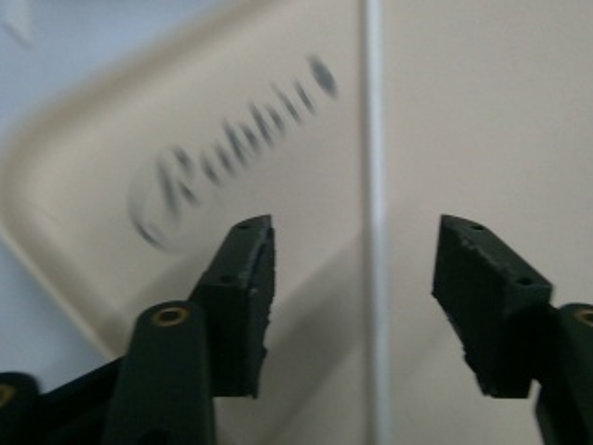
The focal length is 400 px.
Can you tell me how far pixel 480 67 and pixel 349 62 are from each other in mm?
64

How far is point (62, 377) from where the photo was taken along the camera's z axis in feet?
0.41

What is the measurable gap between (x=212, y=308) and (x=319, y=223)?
80mm

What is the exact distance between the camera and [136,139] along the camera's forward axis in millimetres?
156

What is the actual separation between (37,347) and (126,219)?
4.7 centimetres

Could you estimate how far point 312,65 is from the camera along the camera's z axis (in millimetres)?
177

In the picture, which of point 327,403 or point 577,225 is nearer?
point 327,403

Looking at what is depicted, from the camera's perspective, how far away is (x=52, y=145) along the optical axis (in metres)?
0.15

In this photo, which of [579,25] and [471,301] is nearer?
[471,301]

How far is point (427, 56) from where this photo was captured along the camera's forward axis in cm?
18.5

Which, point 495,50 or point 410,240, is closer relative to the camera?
point 410,240

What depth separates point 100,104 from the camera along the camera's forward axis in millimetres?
156

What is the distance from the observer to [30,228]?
0.446ft

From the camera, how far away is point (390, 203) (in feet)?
0.50

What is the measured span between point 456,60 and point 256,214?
0.12m

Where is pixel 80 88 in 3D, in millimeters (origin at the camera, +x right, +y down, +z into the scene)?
(-79, -49, 152)

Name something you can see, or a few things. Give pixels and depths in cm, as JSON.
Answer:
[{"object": "stick", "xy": [373, 139], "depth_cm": 16.4}]

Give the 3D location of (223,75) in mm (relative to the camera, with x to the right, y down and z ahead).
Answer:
(-31, -62, 172)
